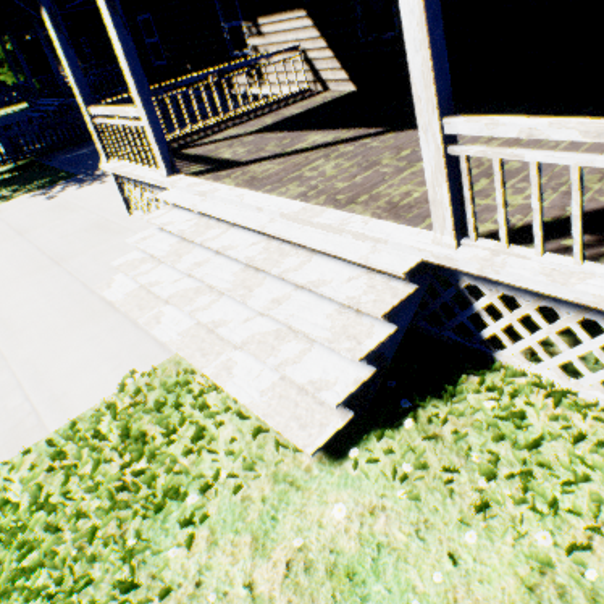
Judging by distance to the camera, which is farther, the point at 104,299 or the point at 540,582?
the point at 104,299

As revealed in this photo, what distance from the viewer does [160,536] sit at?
12.6ft

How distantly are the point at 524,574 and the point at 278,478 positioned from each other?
5.53 ft

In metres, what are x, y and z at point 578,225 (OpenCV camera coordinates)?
(1.72, -0.48, 3.05)

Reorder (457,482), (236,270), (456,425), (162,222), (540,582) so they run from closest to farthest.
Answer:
(540,582), (457,482), (456,425), (236,270), (162,222)

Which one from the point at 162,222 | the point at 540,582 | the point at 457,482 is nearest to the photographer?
the point at 540,582

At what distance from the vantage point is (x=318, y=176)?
20.5 ft

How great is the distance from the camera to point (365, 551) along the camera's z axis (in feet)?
11.0

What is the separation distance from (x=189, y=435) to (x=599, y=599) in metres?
3.03

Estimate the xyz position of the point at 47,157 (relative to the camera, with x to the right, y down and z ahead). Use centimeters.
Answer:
(-841, -489, 1724)

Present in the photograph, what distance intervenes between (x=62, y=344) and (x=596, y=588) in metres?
5.64

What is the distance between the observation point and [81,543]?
3.97 m

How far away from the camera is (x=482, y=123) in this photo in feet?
10.3

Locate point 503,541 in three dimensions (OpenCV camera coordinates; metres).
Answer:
(1.17, 1.35, 3.15)

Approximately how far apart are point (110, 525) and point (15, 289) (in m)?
5.34

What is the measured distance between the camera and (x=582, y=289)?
3.08m

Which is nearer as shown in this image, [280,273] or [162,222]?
[280,273]

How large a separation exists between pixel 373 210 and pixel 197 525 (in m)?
3.00

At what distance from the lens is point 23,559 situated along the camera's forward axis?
3985 mm

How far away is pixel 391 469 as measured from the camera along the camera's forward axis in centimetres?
376

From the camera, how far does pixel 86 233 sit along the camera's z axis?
9603 mm

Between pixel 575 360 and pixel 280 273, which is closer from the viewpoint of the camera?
pixel 575 360

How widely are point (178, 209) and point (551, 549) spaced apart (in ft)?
18.9
